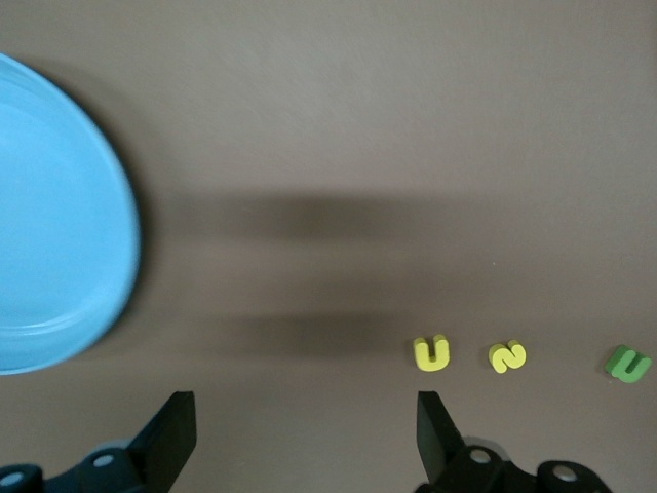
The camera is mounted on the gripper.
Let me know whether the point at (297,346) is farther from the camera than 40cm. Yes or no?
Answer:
no
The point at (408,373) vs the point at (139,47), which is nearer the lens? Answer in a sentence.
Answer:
It looks like the point at (139,47) is nearer.
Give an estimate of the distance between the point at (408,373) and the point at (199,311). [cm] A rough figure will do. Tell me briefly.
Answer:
About 16cm.
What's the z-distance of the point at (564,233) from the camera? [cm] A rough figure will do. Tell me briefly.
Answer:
Roughly 27cm.
